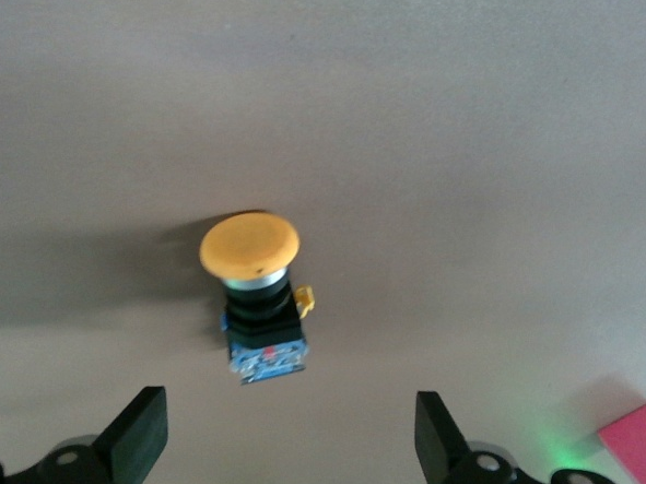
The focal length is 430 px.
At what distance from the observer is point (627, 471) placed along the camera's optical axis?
0.405 m

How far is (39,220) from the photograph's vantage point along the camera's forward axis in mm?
160

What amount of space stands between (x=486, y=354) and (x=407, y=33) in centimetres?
22.1

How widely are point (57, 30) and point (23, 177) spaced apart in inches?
2.10

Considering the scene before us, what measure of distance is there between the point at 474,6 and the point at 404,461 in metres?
0.336

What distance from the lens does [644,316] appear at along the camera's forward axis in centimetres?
31.9

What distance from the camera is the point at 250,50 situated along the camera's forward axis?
0.147 metres

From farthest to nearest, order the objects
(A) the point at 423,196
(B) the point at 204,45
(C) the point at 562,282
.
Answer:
(C) the point at 562,282 > (A) the point at 423,196 > (B) the point at 204,45

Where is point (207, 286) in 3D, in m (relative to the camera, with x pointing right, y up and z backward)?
(-0.055, -0.021, -0.199)

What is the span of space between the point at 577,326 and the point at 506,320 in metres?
0.069

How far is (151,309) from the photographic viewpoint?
0.198 meters

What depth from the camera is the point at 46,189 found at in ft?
0.506

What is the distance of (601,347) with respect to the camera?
329 millimetres

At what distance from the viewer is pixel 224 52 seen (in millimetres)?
145

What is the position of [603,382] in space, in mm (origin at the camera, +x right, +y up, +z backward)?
(245, -123, -365)

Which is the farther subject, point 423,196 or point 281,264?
point 423,196

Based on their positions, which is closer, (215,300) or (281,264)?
(281,264)

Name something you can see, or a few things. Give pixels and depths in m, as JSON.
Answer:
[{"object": "button", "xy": [250, 249], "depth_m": 0.166}]
